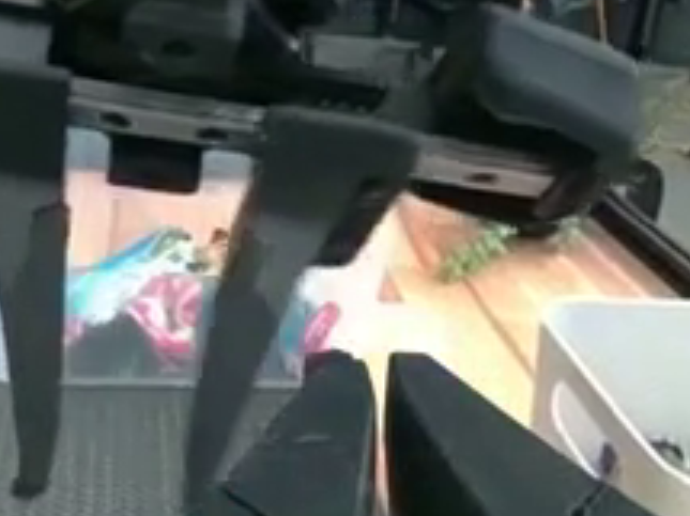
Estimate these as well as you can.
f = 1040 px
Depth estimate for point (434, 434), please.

Maybe 8.5 cm.

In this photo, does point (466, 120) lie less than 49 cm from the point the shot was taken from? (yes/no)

Yes

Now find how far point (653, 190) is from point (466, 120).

Close to 60.1 cm.

